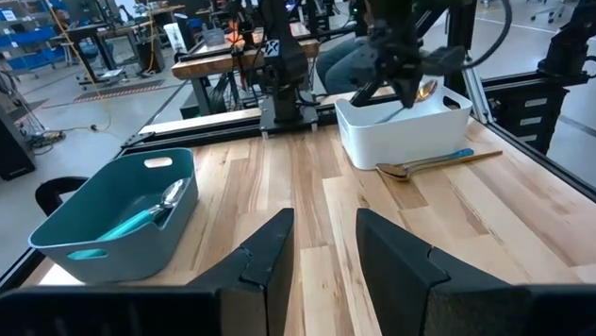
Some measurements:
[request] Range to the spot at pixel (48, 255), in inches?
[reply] Approx. 13.1 inches.
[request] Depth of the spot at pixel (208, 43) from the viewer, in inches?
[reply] Approx. 69.9 inches.
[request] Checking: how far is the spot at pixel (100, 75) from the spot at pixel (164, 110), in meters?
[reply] Approx. 2.374 meters.
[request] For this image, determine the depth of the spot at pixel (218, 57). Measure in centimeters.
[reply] Approx. 159.8 centimeters.
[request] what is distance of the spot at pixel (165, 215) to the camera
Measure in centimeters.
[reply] Approx. 44.8 centimeters.
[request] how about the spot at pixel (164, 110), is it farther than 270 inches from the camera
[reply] No.
